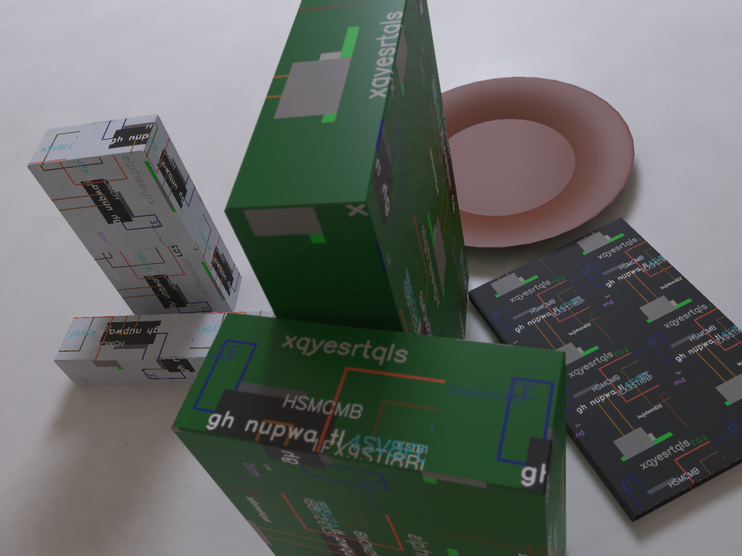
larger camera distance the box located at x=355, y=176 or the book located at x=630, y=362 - the book
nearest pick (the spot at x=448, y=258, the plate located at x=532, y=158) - the spot at x=448, y=258
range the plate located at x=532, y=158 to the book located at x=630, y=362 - 227 mm
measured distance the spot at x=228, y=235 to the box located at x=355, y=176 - 414 mm
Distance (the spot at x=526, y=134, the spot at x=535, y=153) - 29 mm
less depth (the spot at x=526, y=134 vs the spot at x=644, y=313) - the spot at x=644, y=313
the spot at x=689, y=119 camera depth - 644 mm
